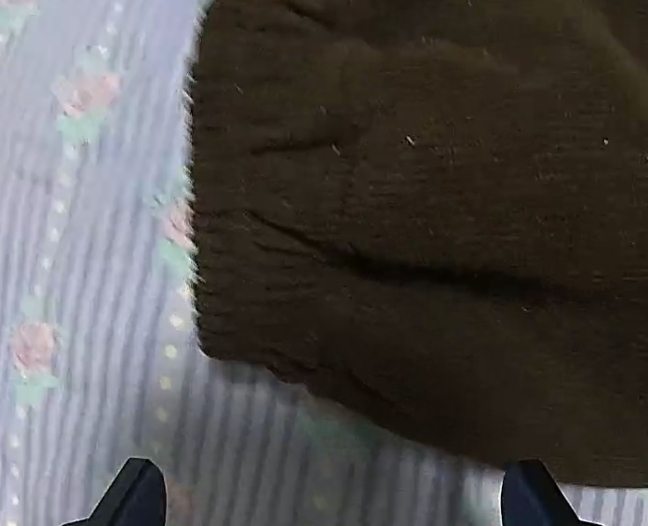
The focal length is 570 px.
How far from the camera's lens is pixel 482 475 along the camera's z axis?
149 millimetres

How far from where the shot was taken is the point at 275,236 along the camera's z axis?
133 mm

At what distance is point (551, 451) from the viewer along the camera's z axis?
5.04 inches

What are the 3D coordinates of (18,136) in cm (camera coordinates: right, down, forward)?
(-10.7, -4.7, 18.0)

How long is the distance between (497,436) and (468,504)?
0.029 metres

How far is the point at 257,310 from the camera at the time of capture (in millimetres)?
138

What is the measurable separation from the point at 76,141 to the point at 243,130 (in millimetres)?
74

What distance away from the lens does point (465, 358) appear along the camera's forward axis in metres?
0.127

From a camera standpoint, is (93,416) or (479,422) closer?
(479,422)

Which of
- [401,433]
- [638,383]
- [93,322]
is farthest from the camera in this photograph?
[93,322]

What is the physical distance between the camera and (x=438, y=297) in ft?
0.428

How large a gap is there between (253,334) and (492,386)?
0.194 ft

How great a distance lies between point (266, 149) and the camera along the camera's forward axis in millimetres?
137

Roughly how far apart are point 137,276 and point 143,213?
0.78 inches

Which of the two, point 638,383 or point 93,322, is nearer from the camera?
point 638,383

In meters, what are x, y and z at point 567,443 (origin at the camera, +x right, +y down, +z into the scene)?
(0.060, 0.043, 0.127)

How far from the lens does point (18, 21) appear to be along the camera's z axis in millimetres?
191

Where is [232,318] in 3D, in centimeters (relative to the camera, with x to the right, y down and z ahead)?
(-2.3, 1.4, 14.1)

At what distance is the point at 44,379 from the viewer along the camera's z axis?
16.2cm

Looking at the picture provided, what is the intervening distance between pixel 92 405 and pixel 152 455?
0.079 feet

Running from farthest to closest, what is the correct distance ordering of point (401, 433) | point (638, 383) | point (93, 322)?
point (93, 322) > point (401, 433) > point (638, 383)

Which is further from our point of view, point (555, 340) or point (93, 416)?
point (93, 416)

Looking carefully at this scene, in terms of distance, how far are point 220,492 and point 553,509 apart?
9.7 centimetres
